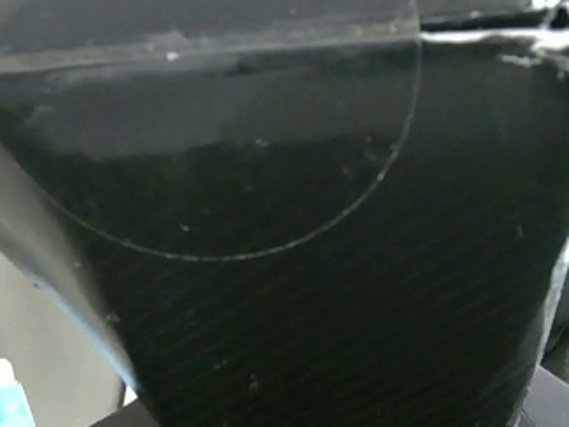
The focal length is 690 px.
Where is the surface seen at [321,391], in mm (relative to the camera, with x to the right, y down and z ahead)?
(4, 18, 68)

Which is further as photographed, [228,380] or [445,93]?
[228,380]

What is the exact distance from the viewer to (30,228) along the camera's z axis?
5.9cm

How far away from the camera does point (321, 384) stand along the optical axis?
0.067m

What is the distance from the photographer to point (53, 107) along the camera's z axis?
0.051 metres

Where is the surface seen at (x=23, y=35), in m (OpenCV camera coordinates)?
(-0.019, -0.013, 0.053)

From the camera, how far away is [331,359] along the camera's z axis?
65 mm

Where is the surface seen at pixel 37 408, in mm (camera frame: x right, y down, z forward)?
(-124, 99, 359)

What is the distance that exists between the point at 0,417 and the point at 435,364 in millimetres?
293

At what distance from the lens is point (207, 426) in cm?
7.3

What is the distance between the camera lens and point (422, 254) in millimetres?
56

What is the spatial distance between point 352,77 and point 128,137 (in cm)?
1.7

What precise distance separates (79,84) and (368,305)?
29mm

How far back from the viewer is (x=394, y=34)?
0.153 feet

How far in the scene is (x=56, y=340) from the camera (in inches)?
15.10

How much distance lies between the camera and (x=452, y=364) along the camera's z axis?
6.6 cm

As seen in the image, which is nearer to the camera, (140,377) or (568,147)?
(568,147)

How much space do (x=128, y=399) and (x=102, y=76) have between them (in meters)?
0.395

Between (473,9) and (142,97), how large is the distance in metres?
0.024

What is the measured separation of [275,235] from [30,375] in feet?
1.120
